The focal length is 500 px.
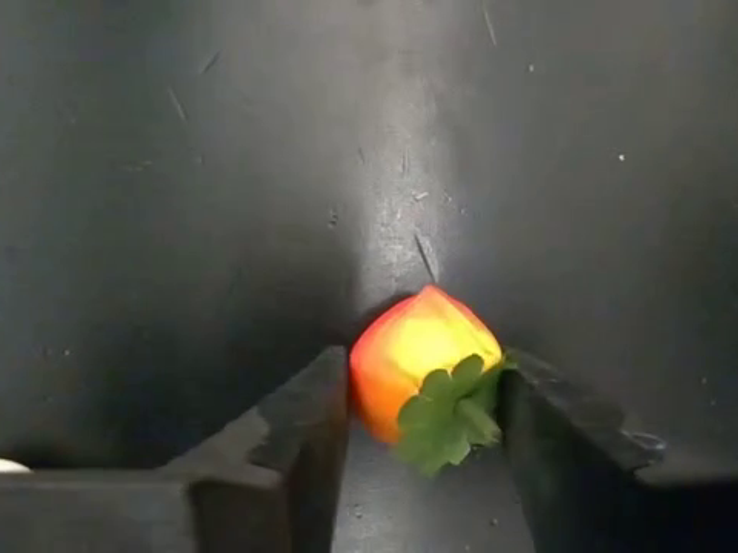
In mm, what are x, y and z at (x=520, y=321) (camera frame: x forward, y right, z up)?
(120, 37, -11)

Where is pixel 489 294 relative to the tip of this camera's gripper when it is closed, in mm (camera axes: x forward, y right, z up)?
(10, 17, 16)

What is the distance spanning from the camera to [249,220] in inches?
4.42

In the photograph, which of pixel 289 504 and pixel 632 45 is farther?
pixel 632 45

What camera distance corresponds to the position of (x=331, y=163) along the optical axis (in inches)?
4.52

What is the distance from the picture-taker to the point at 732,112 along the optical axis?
12.9 centimetres

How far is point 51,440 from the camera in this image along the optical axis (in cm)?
10.7

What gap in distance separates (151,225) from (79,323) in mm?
26

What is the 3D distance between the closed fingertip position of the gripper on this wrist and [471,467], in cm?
3.0

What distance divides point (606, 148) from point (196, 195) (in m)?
0.10

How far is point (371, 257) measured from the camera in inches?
4.56

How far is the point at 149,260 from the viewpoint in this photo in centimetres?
11.0

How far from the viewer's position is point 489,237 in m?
0.12

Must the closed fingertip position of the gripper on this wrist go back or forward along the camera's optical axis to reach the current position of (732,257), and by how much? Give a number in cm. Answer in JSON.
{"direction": "forward", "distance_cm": 1.9}

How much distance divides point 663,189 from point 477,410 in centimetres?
7.9

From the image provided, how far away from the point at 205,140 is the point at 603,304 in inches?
4.05

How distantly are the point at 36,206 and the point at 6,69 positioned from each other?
30 mm

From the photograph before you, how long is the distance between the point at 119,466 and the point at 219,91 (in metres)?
0.09

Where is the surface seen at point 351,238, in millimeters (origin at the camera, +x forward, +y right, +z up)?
(115, -4, 9)

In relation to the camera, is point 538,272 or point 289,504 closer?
point 289,504

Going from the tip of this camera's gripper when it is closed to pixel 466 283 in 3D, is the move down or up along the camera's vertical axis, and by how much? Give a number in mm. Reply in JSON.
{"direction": "up", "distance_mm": 18}

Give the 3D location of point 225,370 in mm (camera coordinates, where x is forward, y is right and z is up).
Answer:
(111, -32, -21)

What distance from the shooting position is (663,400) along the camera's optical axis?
12.5 centimetres

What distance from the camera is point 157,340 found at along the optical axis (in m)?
0.11
